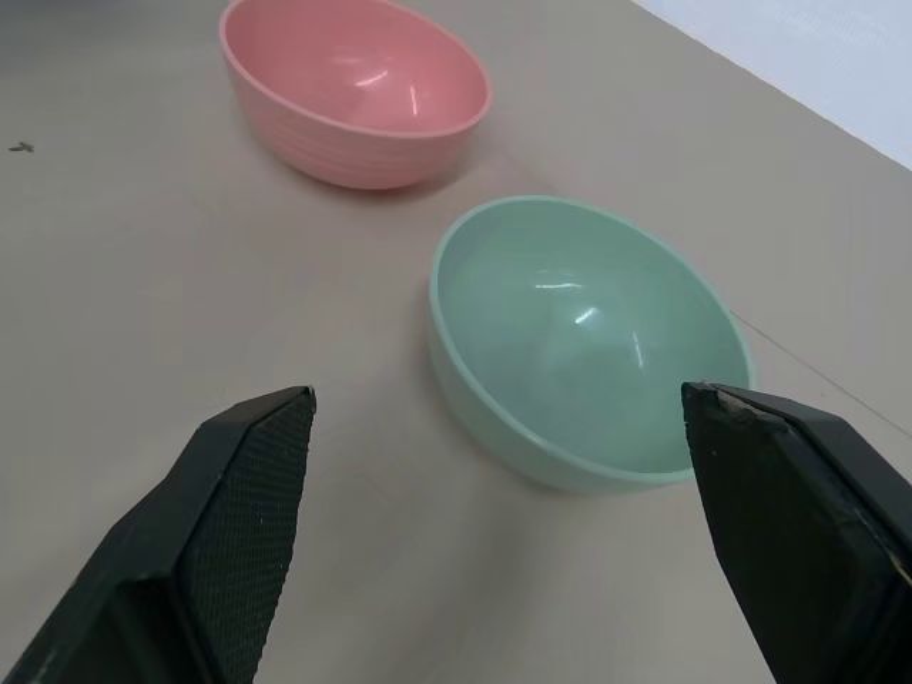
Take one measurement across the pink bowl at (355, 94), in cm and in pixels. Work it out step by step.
True size ≈ 12.9 cm
Opposite edges: (237, 94), (489, 94)
Size in the image = 489 - 237 = 252 px
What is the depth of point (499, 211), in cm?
23.6
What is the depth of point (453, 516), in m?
0.20
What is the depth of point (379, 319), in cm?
25.0
